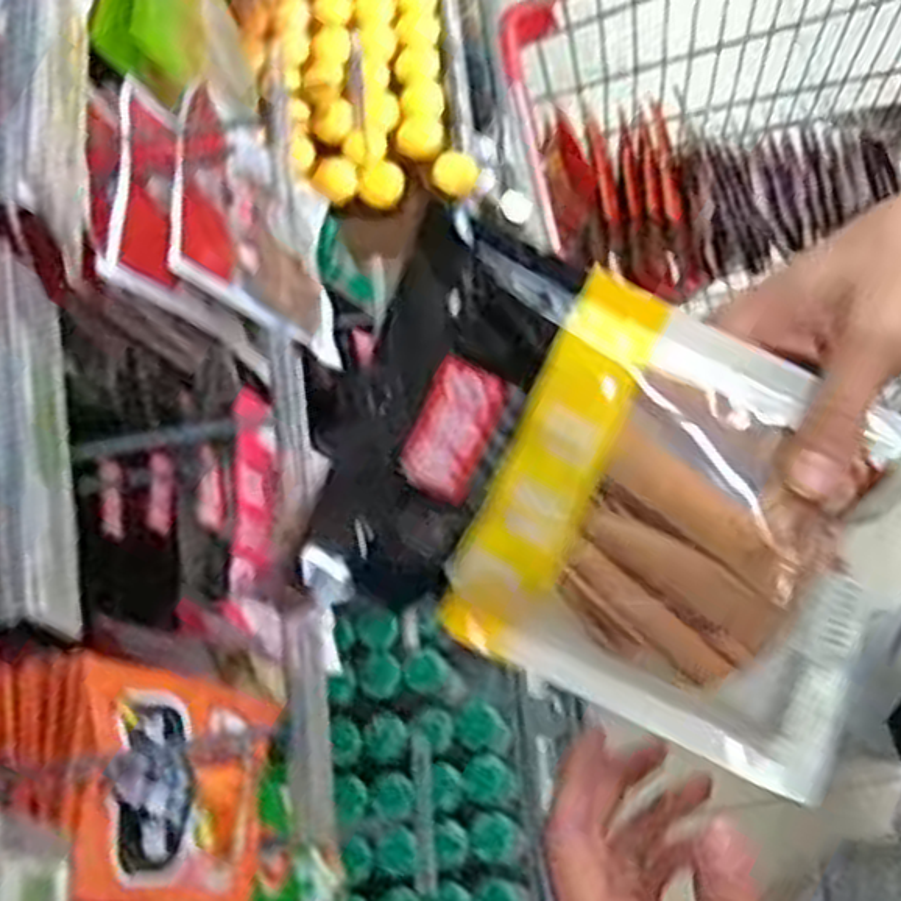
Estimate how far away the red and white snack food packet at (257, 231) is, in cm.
75.6
